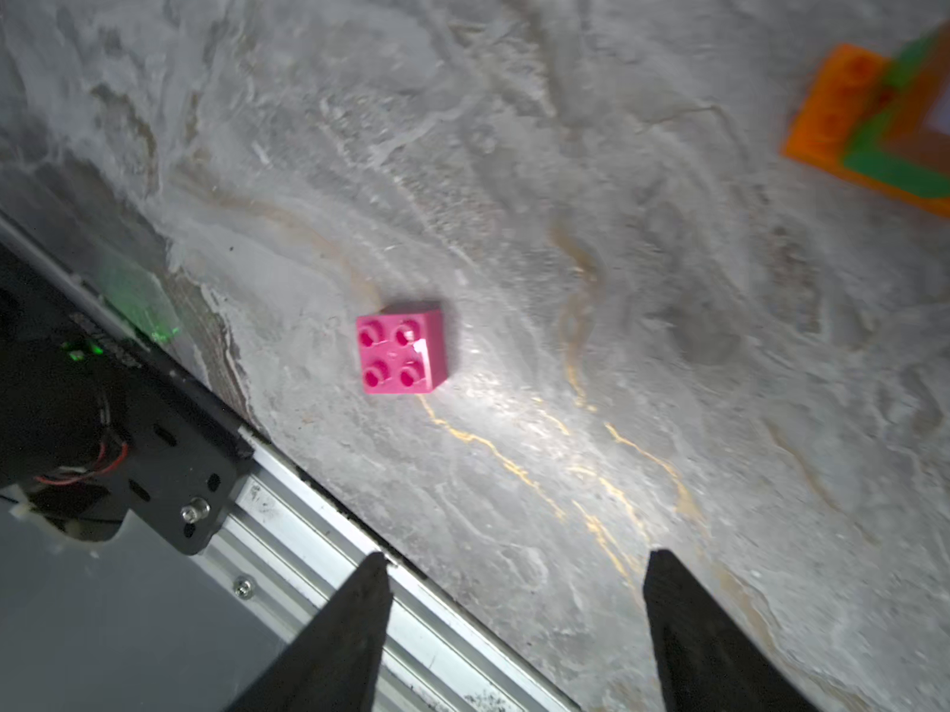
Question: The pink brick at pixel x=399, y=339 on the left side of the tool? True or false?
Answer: true

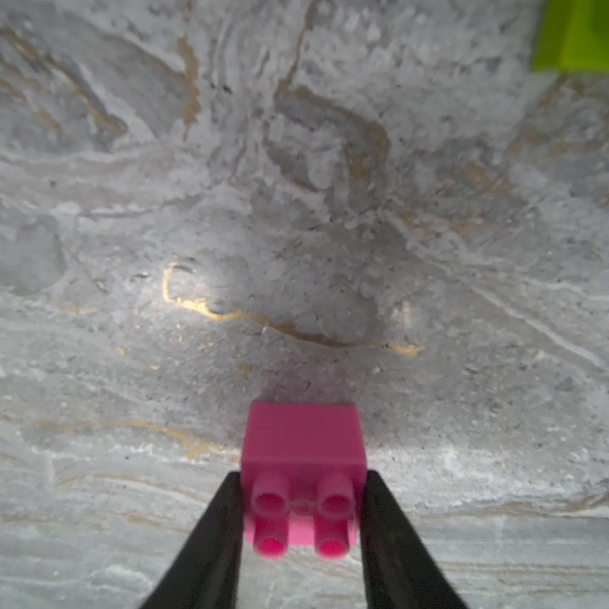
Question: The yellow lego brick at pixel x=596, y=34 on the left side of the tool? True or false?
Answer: false

